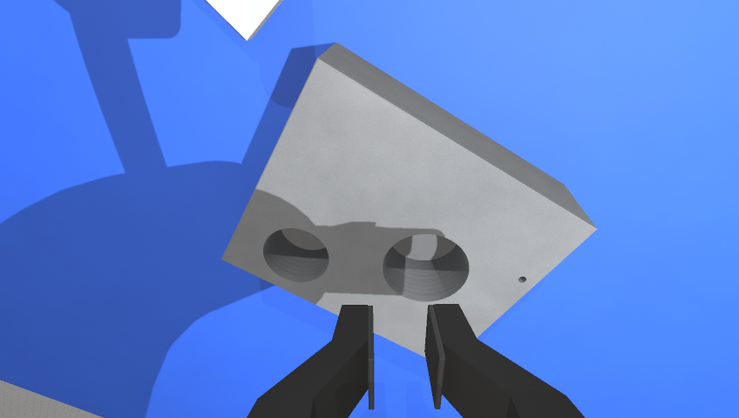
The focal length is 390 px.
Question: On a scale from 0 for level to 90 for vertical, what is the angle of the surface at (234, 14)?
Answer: 0°

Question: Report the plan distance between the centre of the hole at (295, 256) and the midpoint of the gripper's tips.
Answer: 6.4 cm

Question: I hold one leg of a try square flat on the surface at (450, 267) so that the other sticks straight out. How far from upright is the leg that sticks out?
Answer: 90°

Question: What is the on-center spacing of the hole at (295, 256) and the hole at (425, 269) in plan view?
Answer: 7.0 cm

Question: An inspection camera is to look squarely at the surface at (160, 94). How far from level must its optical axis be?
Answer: 90°

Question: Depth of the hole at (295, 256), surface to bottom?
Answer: 3.0 cm

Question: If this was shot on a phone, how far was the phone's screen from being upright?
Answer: 59°

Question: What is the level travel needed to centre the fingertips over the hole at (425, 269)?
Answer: 3.6 cm

